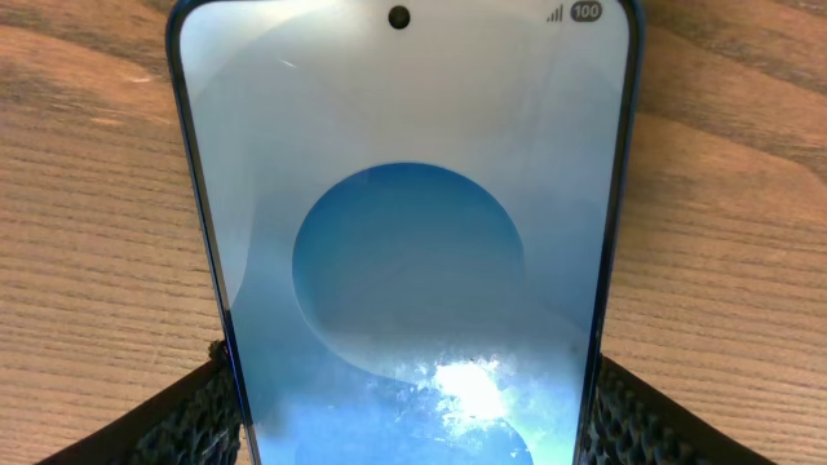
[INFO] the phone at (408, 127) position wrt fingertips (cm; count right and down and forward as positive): (0.0, -5.7, -0.1)
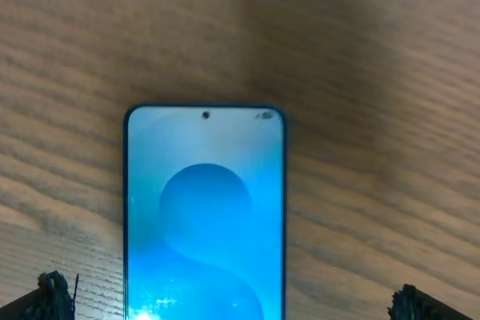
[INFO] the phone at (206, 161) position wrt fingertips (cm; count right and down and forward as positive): (-1.2, -1.5, 7.3)
